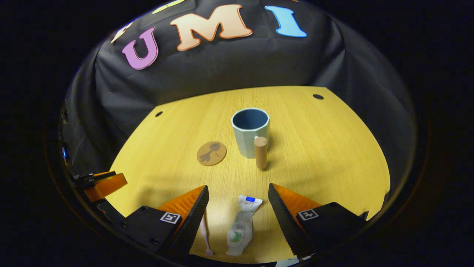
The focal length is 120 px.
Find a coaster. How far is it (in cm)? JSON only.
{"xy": [211, 153], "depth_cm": 30.2}
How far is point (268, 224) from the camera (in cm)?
15.3
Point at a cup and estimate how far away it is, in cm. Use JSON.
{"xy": [250, 130], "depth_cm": 20.4}
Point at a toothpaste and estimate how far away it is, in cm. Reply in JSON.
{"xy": [241, 226], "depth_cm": 15.4}
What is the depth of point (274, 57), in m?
0.427
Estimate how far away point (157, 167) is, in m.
0.293
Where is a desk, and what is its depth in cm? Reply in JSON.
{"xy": [314, 156], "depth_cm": 23.8}
